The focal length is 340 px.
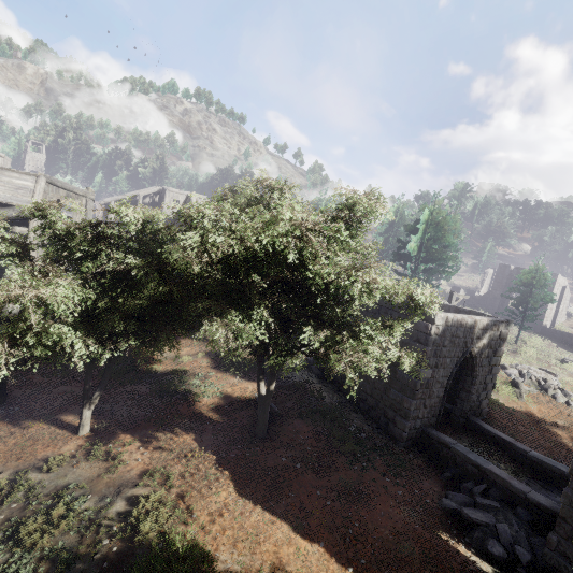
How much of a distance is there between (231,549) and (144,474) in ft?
11.2

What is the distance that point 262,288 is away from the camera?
917 centimetres

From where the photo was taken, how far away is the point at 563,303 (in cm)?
4382

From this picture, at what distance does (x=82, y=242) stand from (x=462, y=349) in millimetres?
14006

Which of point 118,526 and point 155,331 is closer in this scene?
point 118,526

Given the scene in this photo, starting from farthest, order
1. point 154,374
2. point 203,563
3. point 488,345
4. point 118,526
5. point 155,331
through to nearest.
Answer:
point 154,374 > point 488,345 > point 155,331 > point 118,526 > point 203,563

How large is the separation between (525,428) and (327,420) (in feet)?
35.3

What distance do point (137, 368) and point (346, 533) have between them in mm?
12345

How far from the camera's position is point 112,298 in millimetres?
10661

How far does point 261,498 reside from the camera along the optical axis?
9.15m

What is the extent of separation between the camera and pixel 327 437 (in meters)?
12.2

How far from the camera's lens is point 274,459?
10578mm

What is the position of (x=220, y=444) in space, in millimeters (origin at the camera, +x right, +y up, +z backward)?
(-2143, -5144, -11220)

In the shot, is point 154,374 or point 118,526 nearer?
point 118,526

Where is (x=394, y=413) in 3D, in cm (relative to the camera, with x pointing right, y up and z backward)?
(417, -494, -1342)

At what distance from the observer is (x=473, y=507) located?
10525 millimetres

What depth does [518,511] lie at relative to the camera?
10.4 meters

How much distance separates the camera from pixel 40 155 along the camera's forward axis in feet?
243

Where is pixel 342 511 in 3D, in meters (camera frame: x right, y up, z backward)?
(1.48, -6.00, -9.23)

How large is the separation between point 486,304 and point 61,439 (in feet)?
147

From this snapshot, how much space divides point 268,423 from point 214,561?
5.35 metres

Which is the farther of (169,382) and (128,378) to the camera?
(128,378)

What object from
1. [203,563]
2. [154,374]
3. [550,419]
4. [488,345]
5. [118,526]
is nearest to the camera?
[203,563]
